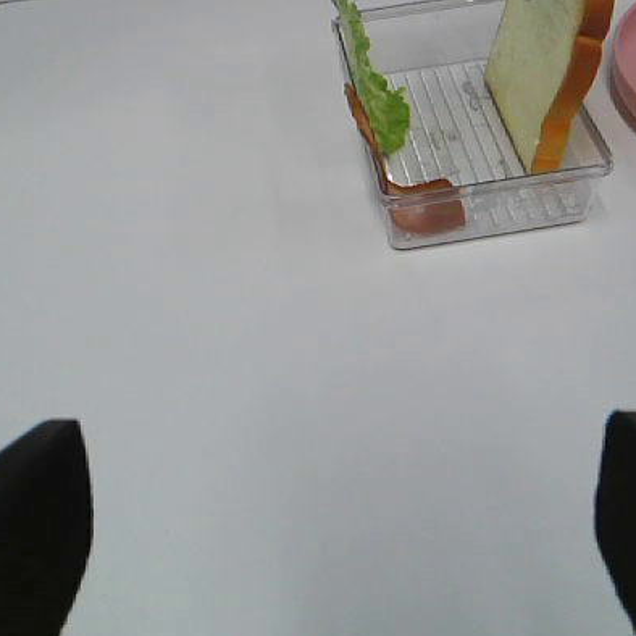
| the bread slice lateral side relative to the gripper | right |
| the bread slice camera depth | 0.470 m |
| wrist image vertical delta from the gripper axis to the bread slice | up by 0.022 m |
